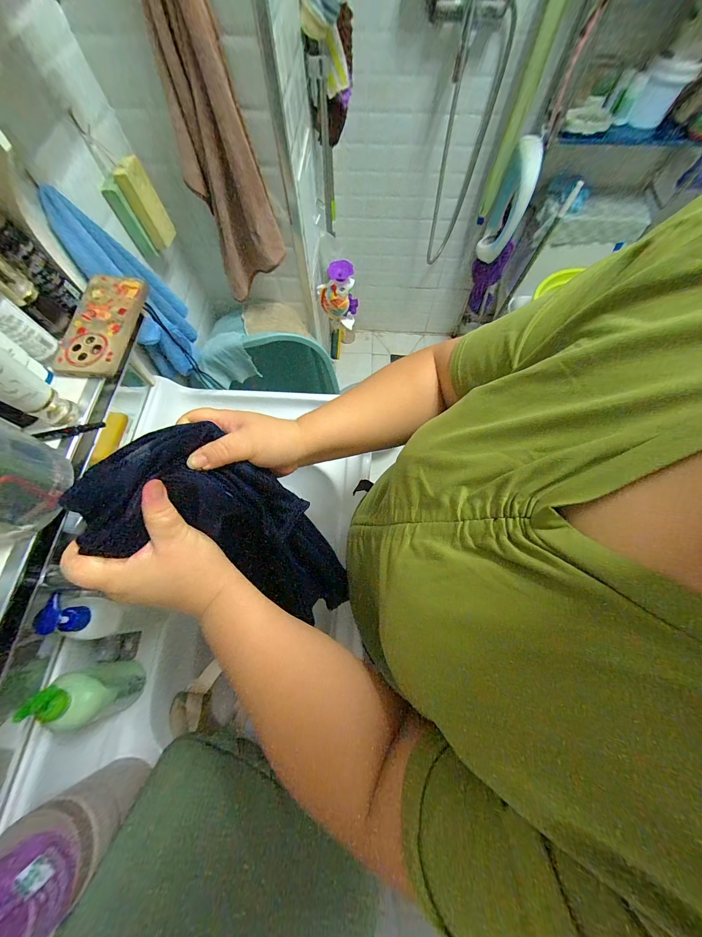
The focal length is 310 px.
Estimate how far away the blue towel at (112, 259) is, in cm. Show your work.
Endpoints: (49, 185), (196, 372)
Physical size ~ 44.3 cm
Size in the image = sqrt((196 - 49)**2 + (372 - 185)**2) = 238 px
Distance = focal length * physical size / size in the image = 310 * 44.3 / 238 = 57.7 cm
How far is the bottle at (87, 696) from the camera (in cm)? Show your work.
Endpoints: (14, 723), (143, 668)
Physical size ~ 19.4 cm
Size in the image = sqrt((143 - 14)**2 + (723 - 668)**2) = 140 px
Distance = focal length * physical size / size in the image = 310 * 19.4 / 140 = 43.0 cm
